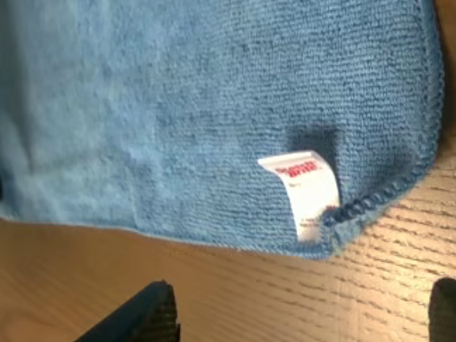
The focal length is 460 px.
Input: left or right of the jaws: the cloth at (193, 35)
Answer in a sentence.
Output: With respect to the fingers, the cloth at (193, 35) is located on the left.
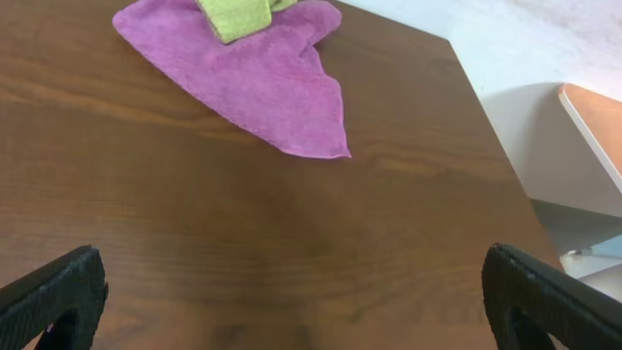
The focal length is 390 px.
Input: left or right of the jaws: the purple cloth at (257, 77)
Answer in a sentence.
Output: With respect to the fingers, the purple cloth at (257, 77) is located on the left.
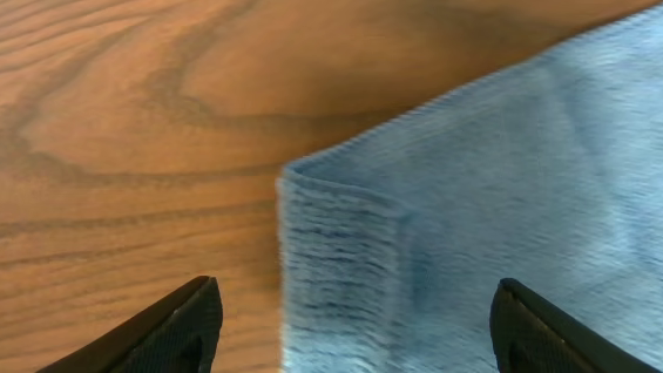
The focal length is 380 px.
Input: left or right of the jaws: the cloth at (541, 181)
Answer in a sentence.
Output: With respect to the fingers, the cloth at (541, 181) is located on the right.
